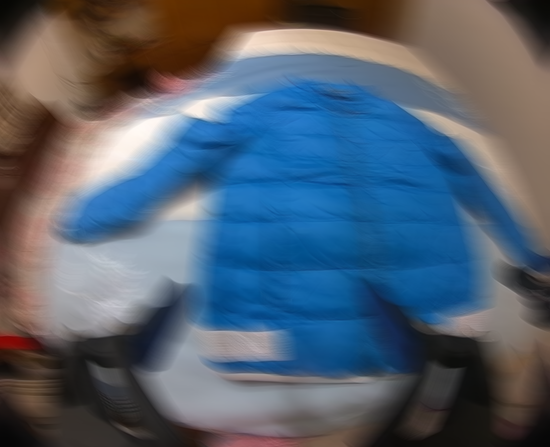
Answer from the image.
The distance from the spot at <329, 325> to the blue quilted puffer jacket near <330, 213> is 14.7 cm.
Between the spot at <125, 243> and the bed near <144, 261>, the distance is 6.8 cm.
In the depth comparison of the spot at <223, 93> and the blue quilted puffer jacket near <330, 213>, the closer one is the blue quilted puffer jacket near <330, 213>.
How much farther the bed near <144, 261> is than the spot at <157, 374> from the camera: 8.1 cm.
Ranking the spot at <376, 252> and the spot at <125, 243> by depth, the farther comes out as the spot at <125, 243>.
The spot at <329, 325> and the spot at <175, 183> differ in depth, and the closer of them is the spot at <329, 325>.
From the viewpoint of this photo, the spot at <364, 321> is 22.3 cm away.
